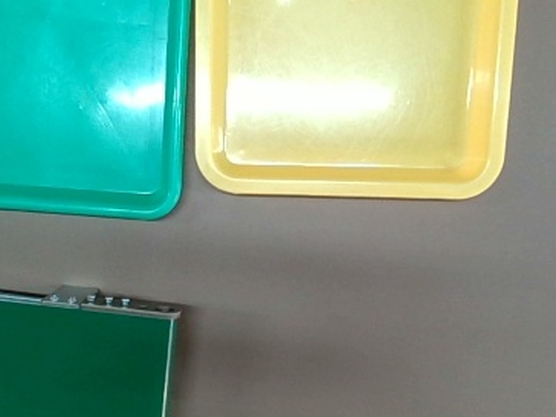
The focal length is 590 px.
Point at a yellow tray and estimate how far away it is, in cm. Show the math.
Pixel: (358, 8)
Edges: (197, 44), (513, 44)
Apparent size = 513 - 197 = 316 px
Physical size ≈ 26.4 cm
Depth = focal length · physical size / apparent size = 590 · 26.4 / 316 = 49.3 cm
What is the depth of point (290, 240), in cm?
54.3
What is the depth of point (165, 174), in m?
0.53
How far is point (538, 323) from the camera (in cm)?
55.0
